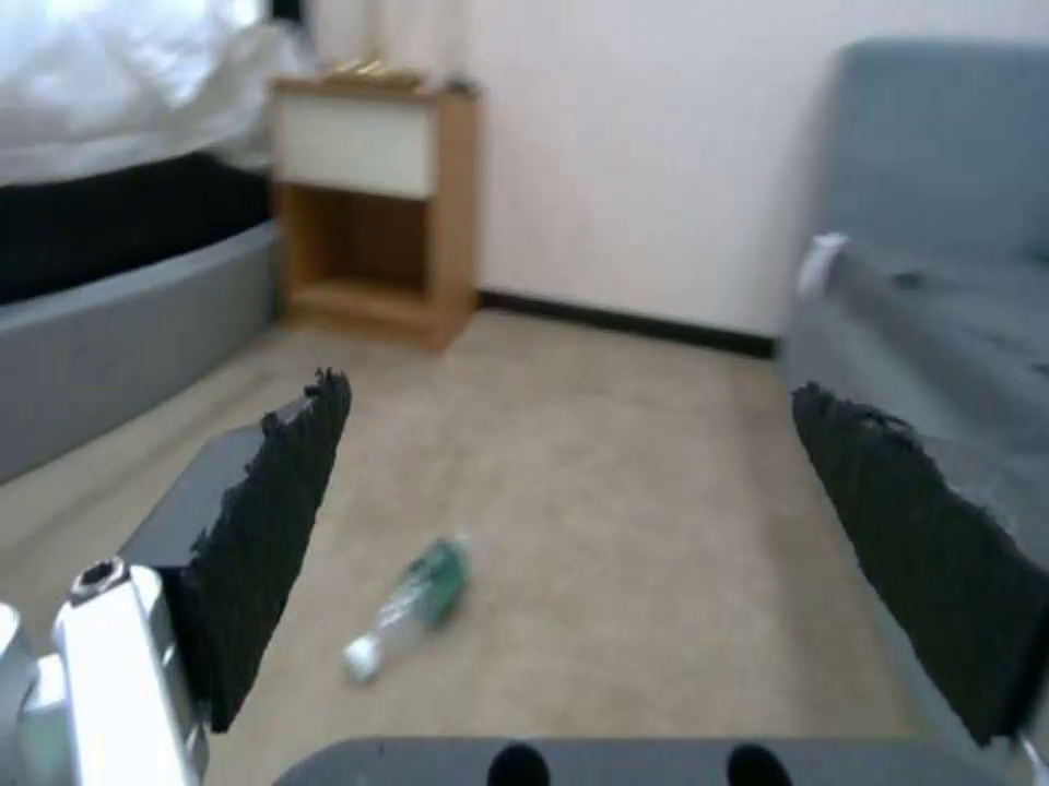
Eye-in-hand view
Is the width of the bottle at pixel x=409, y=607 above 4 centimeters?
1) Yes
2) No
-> 1
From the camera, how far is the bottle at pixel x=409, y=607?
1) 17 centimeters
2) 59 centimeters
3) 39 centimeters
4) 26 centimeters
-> 2
